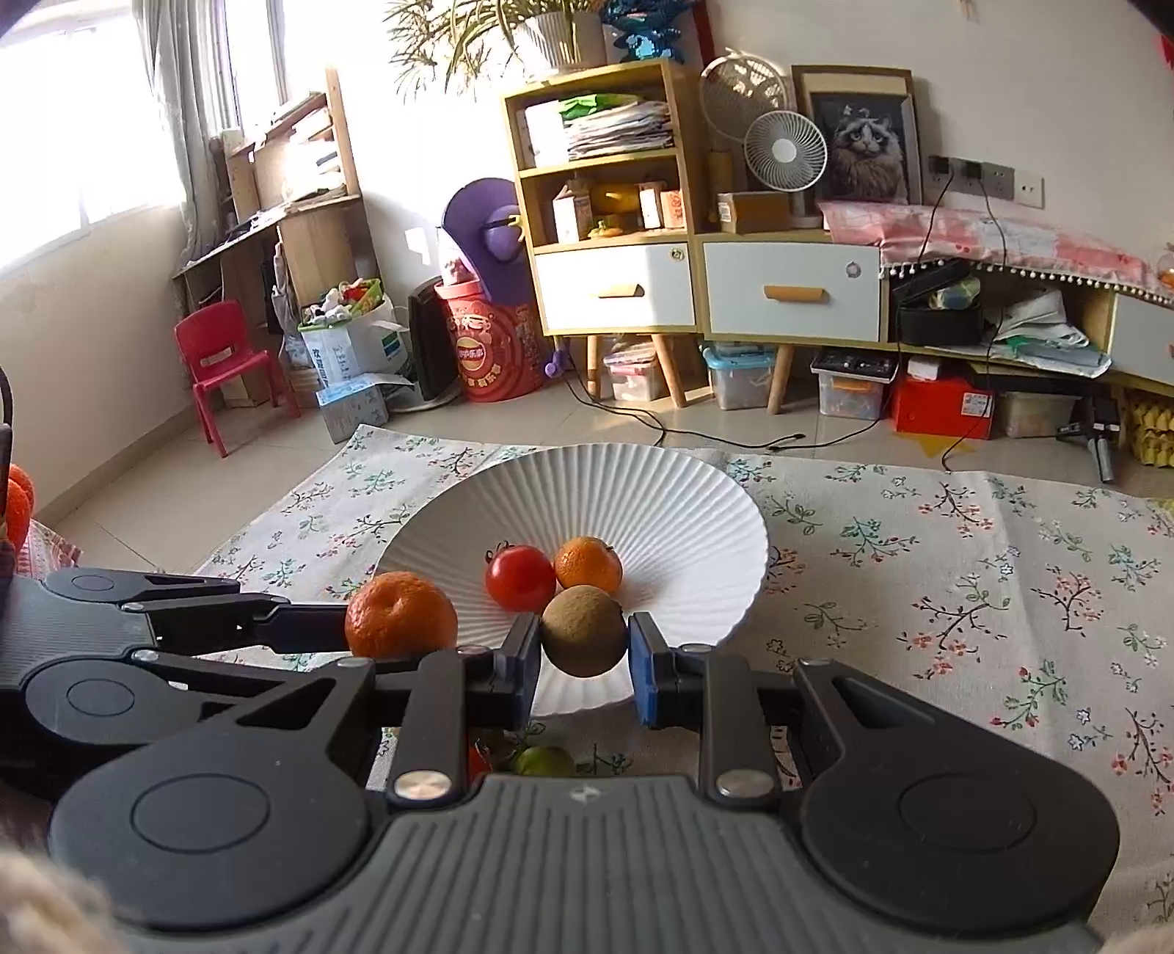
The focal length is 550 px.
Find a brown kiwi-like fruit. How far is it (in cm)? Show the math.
Pixel: (585, 630)
Edges: (570, 587), (595, 675)
Size in the image = sqrt((595 - 570)**2 + (675 - 587)**2) = 91 px
Real size ~ 2.4 cm
Depth = focal length * real size / size in the image = 550 * 2.4 / 91 = 14.5 cm
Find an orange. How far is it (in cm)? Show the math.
Pixel: (585, 561)
Edges: (554, 559), (621, 568)
Size in the image = sqrt((621 - 554)**2 + (568 - 559)**2) = 68 px
Real size ~ 3.5 cm
Depth = focal length * real size / size in the image = 550 * 3.5 / 68 = 28.3 cm
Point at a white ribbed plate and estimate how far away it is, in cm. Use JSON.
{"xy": [687, 531], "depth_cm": 30.4}
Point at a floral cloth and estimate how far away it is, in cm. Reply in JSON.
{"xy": [1017, 604], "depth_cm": 22.7}
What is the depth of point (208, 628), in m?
0.154
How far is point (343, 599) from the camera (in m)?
0.341
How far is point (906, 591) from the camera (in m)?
0.261
